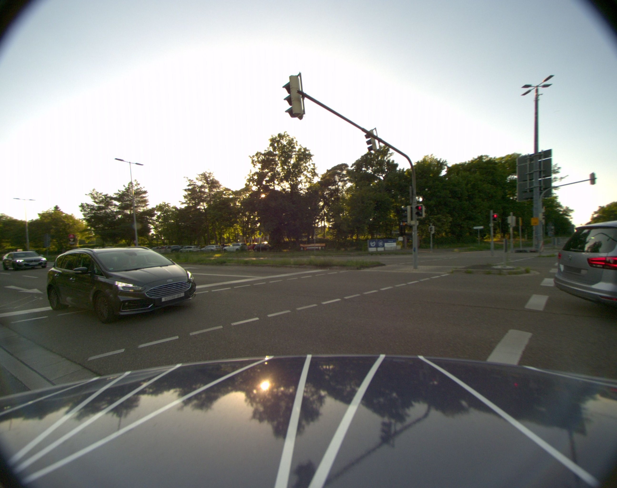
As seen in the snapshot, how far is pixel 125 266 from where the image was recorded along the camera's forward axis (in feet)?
20.4

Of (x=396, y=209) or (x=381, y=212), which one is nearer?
(x=381, y=212)

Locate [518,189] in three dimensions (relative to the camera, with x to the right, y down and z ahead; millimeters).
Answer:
(19873, -5422, 20646)

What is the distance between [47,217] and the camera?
208 feet

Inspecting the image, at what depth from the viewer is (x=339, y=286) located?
25.6 ft

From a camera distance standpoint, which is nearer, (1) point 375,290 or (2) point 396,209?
(1) point 375,290

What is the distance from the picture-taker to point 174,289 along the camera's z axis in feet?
17.0

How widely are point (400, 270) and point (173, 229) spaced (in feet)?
217

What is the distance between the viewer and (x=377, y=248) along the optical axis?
29.6 meters

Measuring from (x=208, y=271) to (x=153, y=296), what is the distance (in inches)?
364

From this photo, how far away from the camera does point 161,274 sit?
5.53 m

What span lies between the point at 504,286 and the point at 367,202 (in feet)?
78.5

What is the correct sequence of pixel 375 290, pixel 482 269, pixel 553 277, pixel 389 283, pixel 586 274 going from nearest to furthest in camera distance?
pixel 586 274, pixel 553 277, pixel 375 290, pixel 389 283, pixel 482 269

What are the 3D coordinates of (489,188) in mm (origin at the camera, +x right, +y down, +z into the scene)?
(32579, -10410, 39279)

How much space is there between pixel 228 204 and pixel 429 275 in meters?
52.3

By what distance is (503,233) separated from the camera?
47.2m

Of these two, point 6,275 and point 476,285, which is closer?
point 476,285

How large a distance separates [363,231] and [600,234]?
102ft

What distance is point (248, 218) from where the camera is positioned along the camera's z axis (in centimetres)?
5189

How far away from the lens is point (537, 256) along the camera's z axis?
4074 mm

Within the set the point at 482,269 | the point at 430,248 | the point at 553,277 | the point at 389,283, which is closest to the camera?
the point at 553,277

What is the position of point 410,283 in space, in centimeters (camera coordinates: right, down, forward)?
(366, 134, 784)

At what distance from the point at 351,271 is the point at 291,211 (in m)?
20.0
